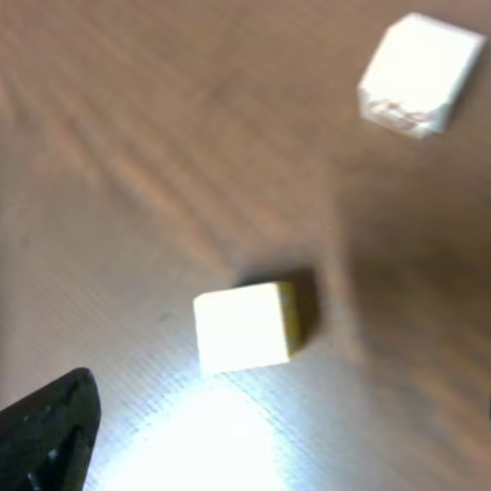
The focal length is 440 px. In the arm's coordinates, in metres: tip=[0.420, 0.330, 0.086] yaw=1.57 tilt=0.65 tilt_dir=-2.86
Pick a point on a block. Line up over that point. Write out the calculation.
Block: at (428, 49)
Spot straight below the gripper: (333, 369)
Error right in the image: about 0.042 m
Error up in the image: about 0.118 m
Image right, in the arm's axes = (cos(yaw), sin(yaw)) = (cos(1.57), sin(1.57)) = (0.001, 1.000)
Image up, in the arm's axes = (-sin(yaw), cos(yaw)) = (-1.000, 0.001)
Move = error right * image right + error up * image up = 0.042 * (0.001, 1.000) + 0.118 * (-1.000, 0.001) = (-0.118, 0.042) m
New position = tip + move = (0.420, 0.330) + (-0.118, 0.042) = (0.302, 0.372) m
Distance to move = sqrt((-0.118)^2 + 0.042^2) = 0.125 m
Already lined up (within 0.02 m)? 0.125 >= 0.02, so no
